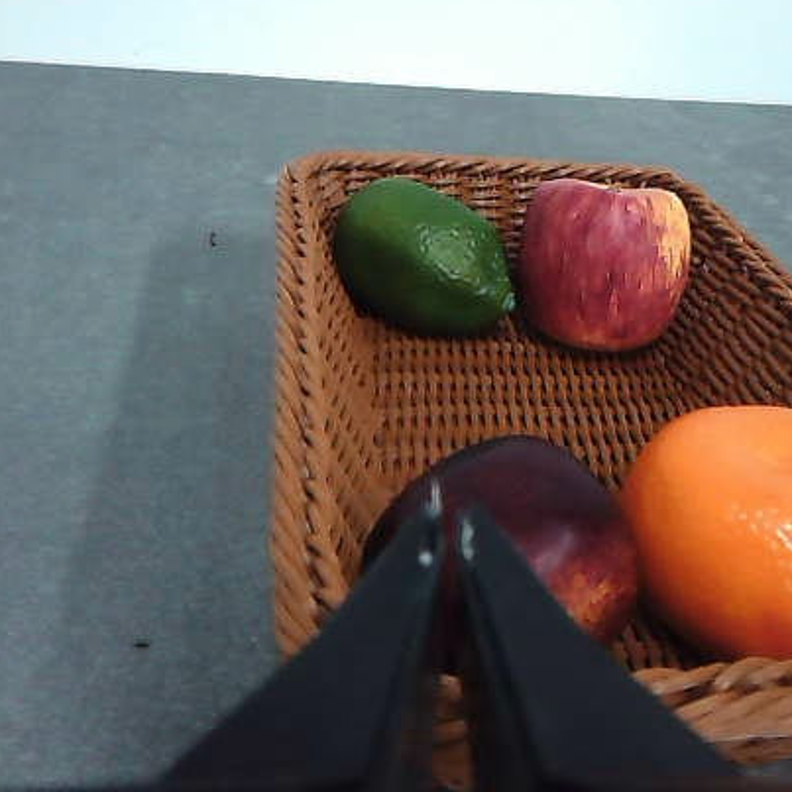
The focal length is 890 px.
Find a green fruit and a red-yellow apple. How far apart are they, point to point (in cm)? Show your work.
Green fruit: at (421, 260), depth ≈ 34.9 cm
Red-yellow apple: at (604, 252), depth ≈ 34.0 cm
Gap across the image ≈ 7.0 cm
Depth gap = 34.9 - 34.0 = 0.9 cm
Distance = √(gap across the image² + depth gap²) = √(7.0² + 0.9²) = 7.1 cm
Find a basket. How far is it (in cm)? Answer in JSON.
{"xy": [378, 399], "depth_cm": 33.6}
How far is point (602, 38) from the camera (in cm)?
72.4
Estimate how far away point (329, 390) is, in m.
0.26
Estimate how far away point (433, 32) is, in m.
0.70
